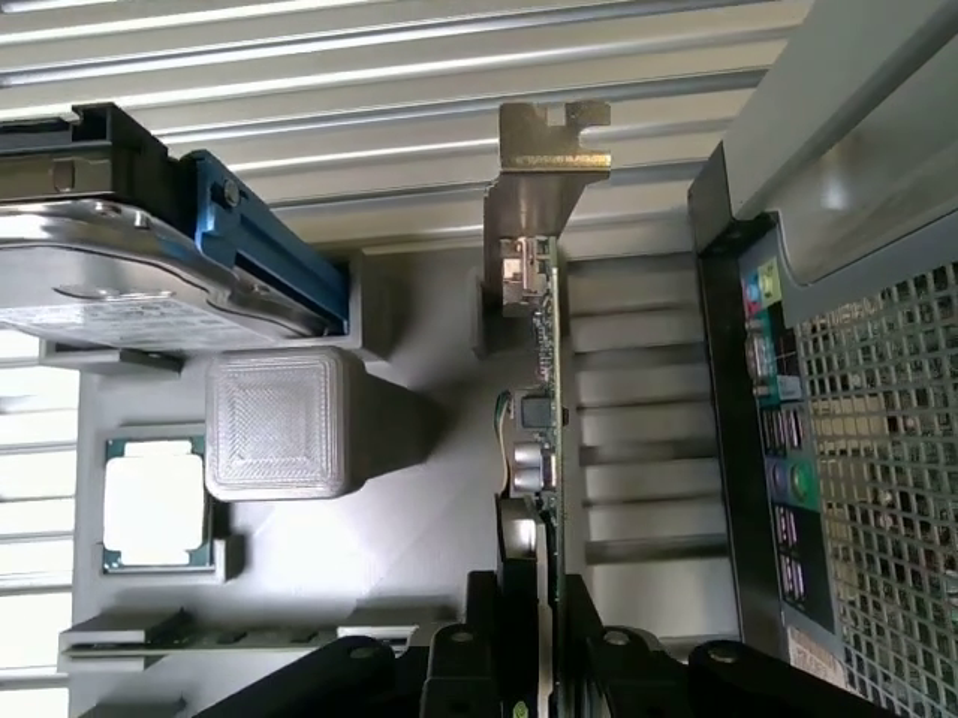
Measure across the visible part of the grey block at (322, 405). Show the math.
Physical size ~ 2.8 cm
Edges: (321, 347), (324, 498)
Size in pixels = sqrt((324 - 321)**2 + (498 - 347)**2) = 151 px
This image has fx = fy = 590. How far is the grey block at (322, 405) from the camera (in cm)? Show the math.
Distance = focal length * physical size / size in pixels = 590 * 2.8 / 151 = 10.9 cm
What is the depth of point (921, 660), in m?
0.142
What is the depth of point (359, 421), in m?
0.118
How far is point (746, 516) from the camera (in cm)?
22.4
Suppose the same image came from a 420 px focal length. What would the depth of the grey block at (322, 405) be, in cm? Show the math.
Distance = focal length * physical size / size in pixels = 420 * 2.8 / 151 = 7.8 cm
